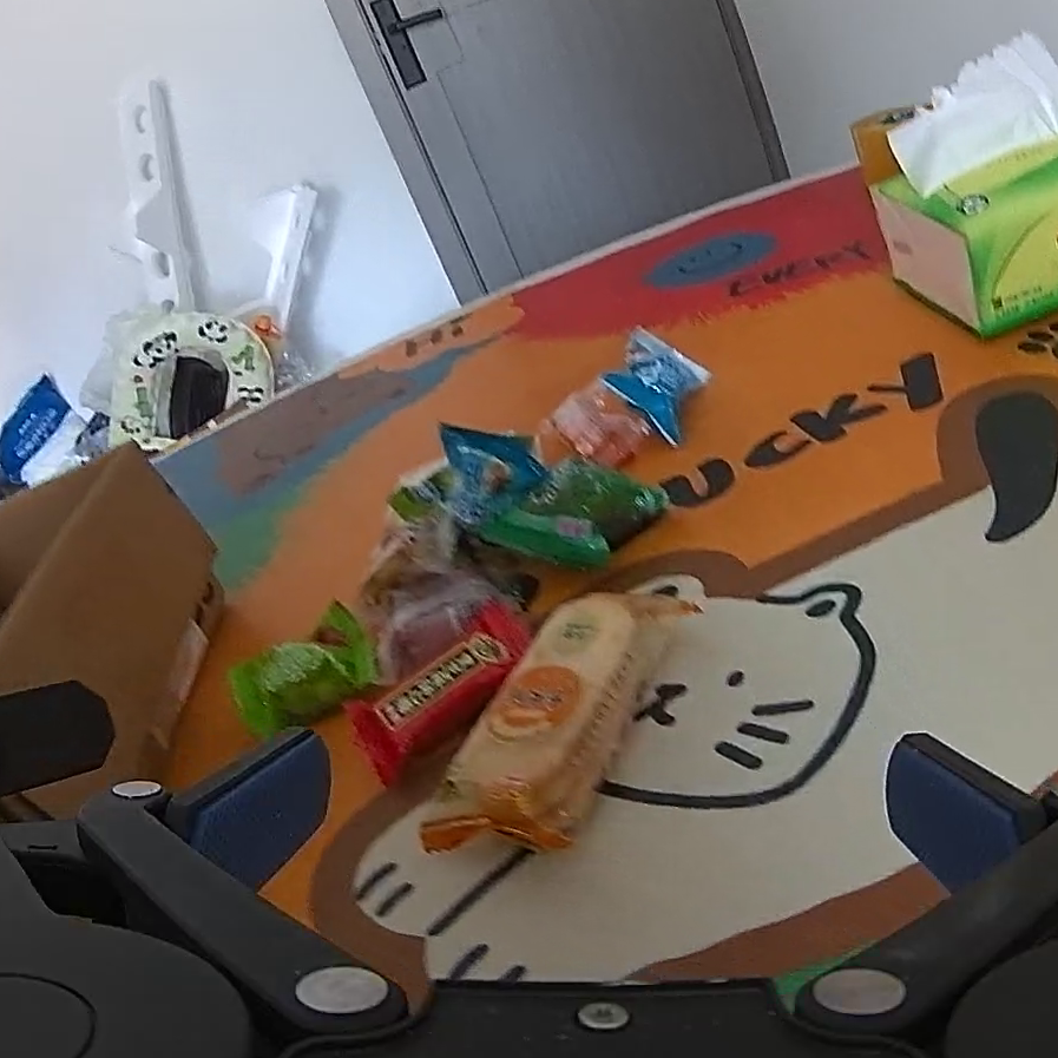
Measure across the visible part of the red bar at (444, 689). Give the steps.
Real size ~ 6.9 cm
Opposite edges: (363, 751), (529, 626)
Size in pixels = sqrt((529 - 363)**2 + (751 - 626)**2) = 208 px
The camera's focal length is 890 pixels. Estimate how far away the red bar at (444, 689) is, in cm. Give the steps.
Distance from the camera = focal length * real size / size in pixels = 890 * 6.9 / 208 = 29.5 cm
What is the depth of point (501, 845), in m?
0.238
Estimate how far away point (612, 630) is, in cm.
25.8
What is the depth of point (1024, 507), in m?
0.271
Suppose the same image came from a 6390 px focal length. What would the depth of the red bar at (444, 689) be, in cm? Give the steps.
Distance from the camera = focal length * real size / size in pixels = 6390 * 6.9 / 208 = 212.0 cm
